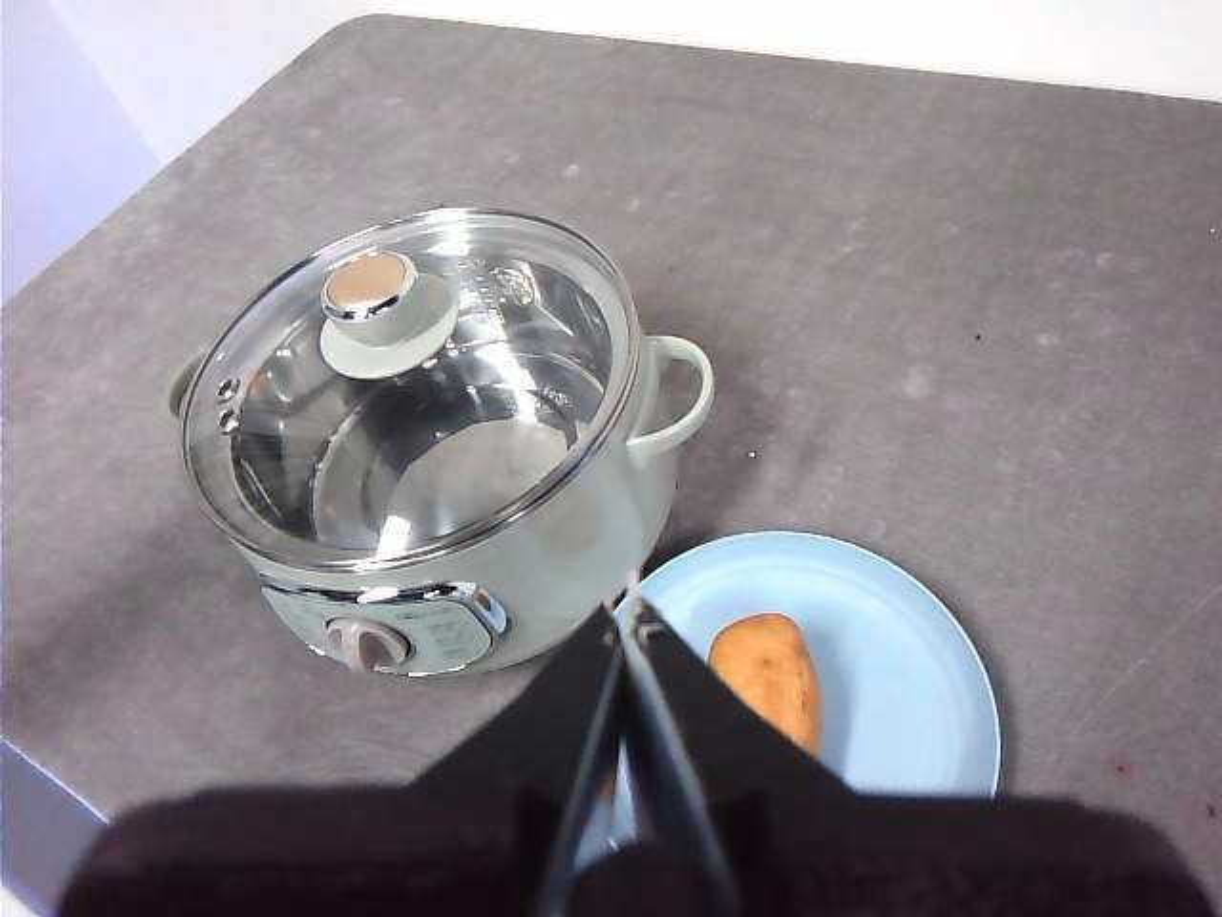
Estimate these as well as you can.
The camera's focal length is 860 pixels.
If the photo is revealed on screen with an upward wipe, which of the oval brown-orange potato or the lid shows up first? the oval brown-orange potato
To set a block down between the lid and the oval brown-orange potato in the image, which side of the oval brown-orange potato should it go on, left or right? left
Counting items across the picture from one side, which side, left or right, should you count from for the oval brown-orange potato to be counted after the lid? left
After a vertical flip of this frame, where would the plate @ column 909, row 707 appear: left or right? right
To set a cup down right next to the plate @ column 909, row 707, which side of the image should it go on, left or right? right
